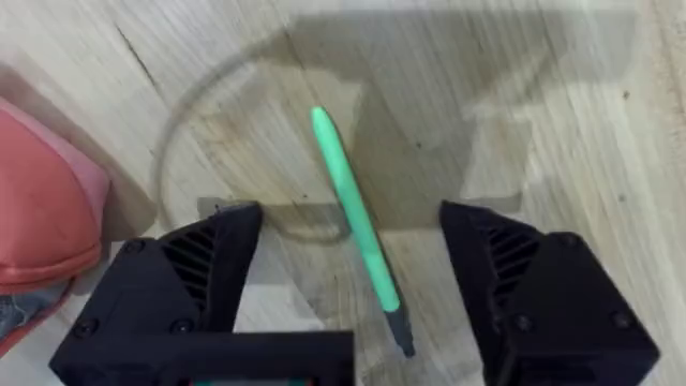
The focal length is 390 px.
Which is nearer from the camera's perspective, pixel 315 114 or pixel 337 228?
pixel 315 114

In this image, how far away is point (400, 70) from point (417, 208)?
0.070 m

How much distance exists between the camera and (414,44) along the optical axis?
17.5cm

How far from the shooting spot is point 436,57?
176 mm

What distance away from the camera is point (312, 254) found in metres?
0.214

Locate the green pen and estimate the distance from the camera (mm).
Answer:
(354, 224), 196 mm

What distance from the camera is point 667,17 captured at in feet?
0.553

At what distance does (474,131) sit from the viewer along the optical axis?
188mm

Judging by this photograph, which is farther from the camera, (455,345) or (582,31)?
(455,345)

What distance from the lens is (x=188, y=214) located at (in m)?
0.207

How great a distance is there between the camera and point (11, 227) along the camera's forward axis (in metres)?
0.141

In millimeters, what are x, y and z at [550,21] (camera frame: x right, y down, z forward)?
(88, -72, 170)

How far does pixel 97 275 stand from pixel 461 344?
217 millimetres

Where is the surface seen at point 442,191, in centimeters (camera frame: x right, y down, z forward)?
(4.8, 0.2, 19.9)

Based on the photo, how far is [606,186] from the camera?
7.72 inches

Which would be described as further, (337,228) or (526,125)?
(337,228)

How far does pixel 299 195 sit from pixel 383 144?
0.050m

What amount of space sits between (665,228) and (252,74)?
22.3 centimetres
